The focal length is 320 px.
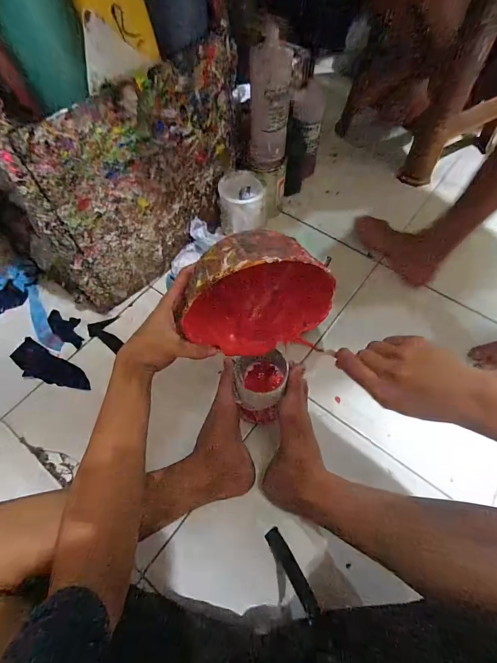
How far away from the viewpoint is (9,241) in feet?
2.51

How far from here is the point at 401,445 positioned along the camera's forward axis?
1.968 ft

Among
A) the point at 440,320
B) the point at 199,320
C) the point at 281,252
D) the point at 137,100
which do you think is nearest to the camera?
the point at 281,252

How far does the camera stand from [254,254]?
303 mm

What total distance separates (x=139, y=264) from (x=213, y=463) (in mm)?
445

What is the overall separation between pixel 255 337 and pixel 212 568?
1.248 ft

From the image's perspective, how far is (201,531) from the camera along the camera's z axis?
1.746 ft

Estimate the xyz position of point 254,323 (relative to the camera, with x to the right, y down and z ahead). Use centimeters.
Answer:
(0.8, -1.0, 42.9)

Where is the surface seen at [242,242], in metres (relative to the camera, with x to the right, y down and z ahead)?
(-0.006, -0.088, 0.321)

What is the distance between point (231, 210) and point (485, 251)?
0.66 metres

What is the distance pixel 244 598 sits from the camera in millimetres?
492

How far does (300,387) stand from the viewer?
1.601 ft

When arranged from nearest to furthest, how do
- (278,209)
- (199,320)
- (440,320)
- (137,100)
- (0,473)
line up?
1. (199,320)
2. (137,100)
3. (0,473)
4. (440,320)
5. (278,209)

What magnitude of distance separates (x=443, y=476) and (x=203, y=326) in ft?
1.65

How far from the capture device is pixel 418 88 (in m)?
0.81

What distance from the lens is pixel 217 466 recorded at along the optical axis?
0.51 meters

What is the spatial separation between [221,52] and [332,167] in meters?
0.48

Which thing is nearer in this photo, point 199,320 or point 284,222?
point 199,320

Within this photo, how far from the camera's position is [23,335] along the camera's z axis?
724 millimetres

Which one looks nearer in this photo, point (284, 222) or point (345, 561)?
point (345, 561)

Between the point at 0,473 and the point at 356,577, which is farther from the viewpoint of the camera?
the point at 0,473

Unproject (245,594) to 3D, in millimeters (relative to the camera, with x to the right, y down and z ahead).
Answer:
(-5, 401, 495)

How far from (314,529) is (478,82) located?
4.038ft
